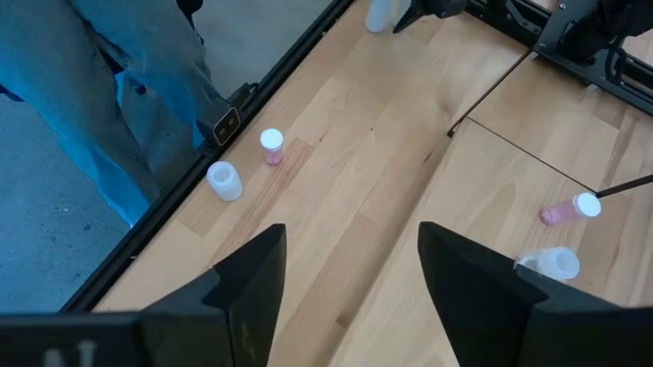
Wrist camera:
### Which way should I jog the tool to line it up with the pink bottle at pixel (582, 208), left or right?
Right.

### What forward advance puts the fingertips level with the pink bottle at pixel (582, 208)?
0.227 m.

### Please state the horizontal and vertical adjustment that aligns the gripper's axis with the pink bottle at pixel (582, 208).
0.266 m to the right / 0.095 m down.

